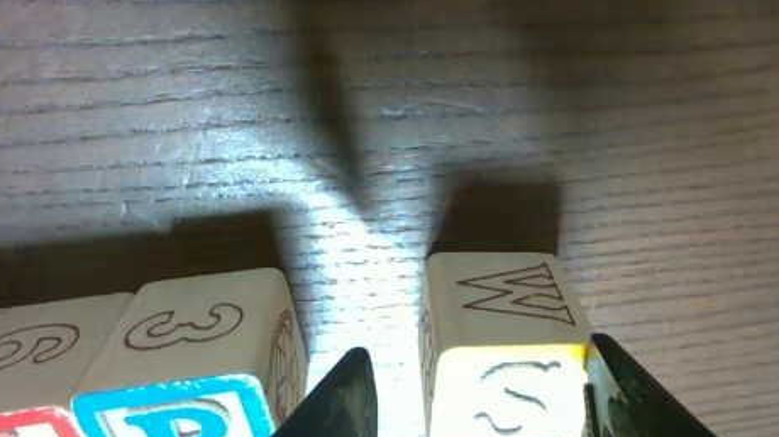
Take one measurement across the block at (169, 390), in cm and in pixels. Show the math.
Actual span: about 4.1 cm
Endpoints: (73, 403), (304, 372)
Apparent span = sqrt((304 - 73)^2 + (403 - 372)^2) = 233 px
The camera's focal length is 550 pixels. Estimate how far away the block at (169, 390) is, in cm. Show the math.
Distance = focal length * actual span / apparent span = 550 * 4.1 / 233 = 9.7 cm
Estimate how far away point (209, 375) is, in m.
0.090
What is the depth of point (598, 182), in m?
0.118
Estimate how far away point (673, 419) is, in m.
0.065
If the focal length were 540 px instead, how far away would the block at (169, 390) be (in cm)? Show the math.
Distance = focal length * actual span / apparent span = 540 * 4.1 / 233 = 9.5 cm
